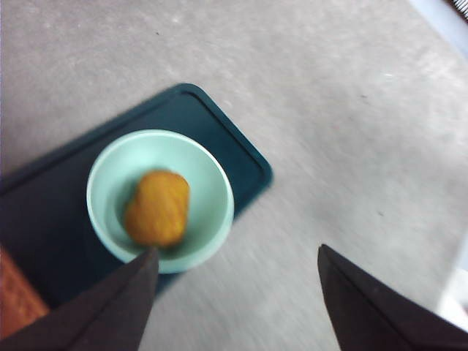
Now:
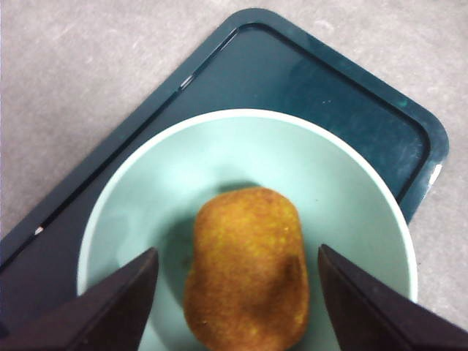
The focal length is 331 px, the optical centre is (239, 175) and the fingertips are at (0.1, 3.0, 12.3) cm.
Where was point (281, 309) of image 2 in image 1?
[174, 223]
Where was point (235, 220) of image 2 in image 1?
[160, 183]
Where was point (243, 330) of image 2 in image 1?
[156, 227]
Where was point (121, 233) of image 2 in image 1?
[105, 177]
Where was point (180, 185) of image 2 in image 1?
[135, 162]
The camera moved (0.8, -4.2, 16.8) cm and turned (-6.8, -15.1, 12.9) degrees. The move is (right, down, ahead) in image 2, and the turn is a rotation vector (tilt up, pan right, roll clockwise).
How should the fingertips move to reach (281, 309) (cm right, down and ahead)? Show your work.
Match in image 1: (174, 223)
Lens distortion: small
Corrected for the turn = (174, 223) rotated by (6.8, 15.1, -12.9) degrees = (269, 186)
Shift in y = 186 - 309 = -123 px
Pixels from centre = 186 - 175 = 11 px
Depth = (focal length · move down - pixels from centre · move ahead) / shift = (331 · (-4.2) - 11 · 16.8) / (-123) = (-1390.2 - 184.8) / (-123) = -1575 / (-123) = 12.8 cm
Right of the camera = (x - centre x) · depth / focal length = (281 - 239) · 12.8 / 331 = 1.6 cm
Down from the camera = (y - centre y) · depth / focal length = (309 - 175) · 12.8 / 331 = 5.2 cm
From the fingertips = (right, down, depth) - fingertips = (1.6, 5.2, 12.8) - (0.1, 3.0, 12.3) = (1.5, 2.2, 0.5) cm
Would closing now pinch that exact spot? no
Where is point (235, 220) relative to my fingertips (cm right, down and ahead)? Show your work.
Match in image 1: (160, 183)
Lens distortion: small
Corrected for the turn = (160, 183) rotated by (6.8, 15.1, -12.9) degrees = (247, 151)
Shift in y = 151 - 220 = -69 px
Pixels from centre = 151 - 175 = -24 px
Depth = (focal length · move down - pixels from centre · move ahead) / shift = (331 · (-4.2) - (-24) · 16.8) / (-69) = (-1390.2 - (-403.2)) / (-69) = -987 / (-69) = 14.3 cm
Right of the camera = (x - centre x) · depth / focal length = (235 - 239) · 14.3 / 331 = -0.2 cm
Down from the camera = (y - centre y) · depth / focal length = (220 - 175) · 14.3 / 331 = 1.9 cm
From the fingertips = (right, down, depth) - fingertips = (-0.2, 1.9, 14.3) - (0.1, 3.0, 12.3) = (-0.3, -1.1, 2.0) cm
Would closing now pinch that exact spot? no
